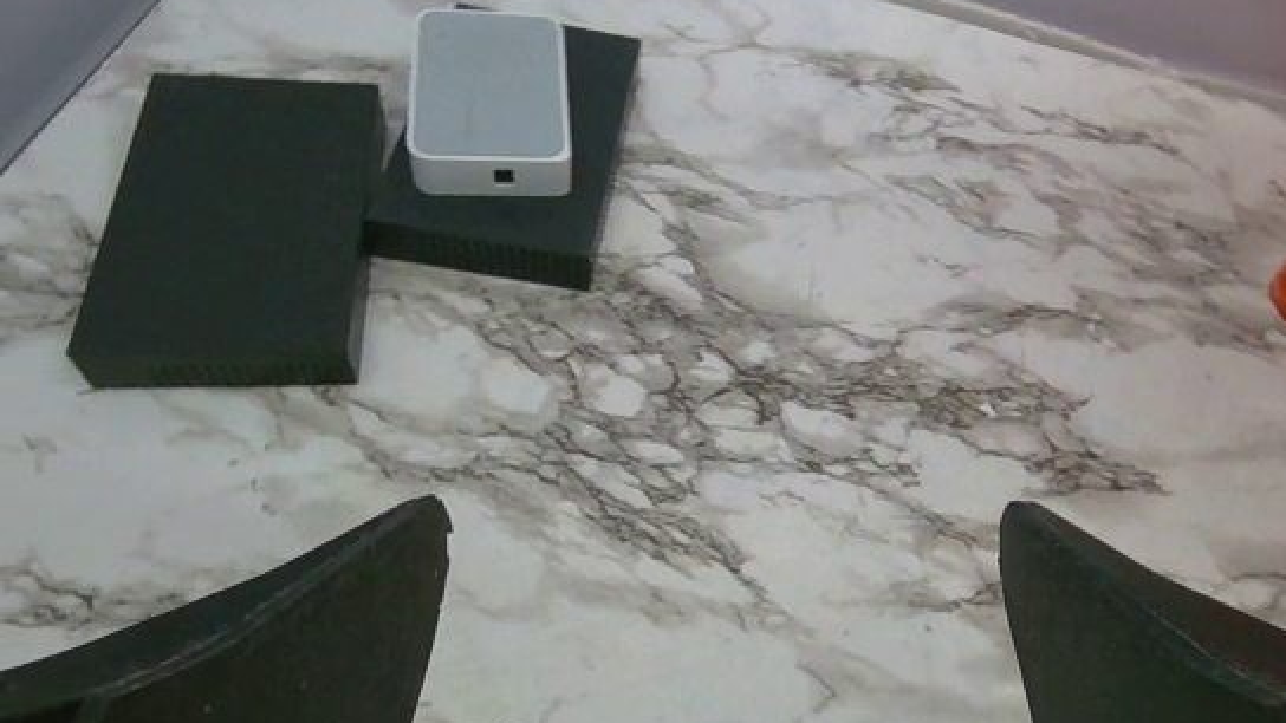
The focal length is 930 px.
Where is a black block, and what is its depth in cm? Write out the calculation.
Pixel: (228, 277)
Opposite edges: (107, 222), (360, 250)
Size in pixels = sqrt((360 - 107)^2 + (250 - 222)^2) = 255 px
True size ≈ 10.1 cm
Depth = focal length * true size / size in pixels = 930 * 10.1 / 255 = 36.8 cm
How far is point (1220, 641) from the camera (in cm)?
8.9
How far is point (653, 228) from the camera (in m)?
0.463
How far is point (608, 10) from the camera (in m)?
0.548
